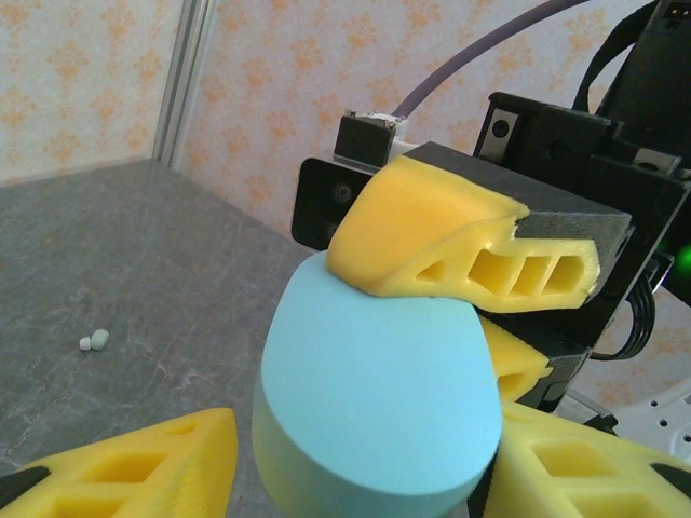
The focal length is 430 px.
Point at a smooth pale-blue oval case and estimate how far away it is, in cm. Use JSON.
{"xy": [378, 412], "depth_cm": 6.1}
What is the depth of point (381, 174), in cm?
9.4
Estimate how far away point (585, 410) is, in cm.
68.3
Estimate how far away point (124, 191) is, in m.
0.66
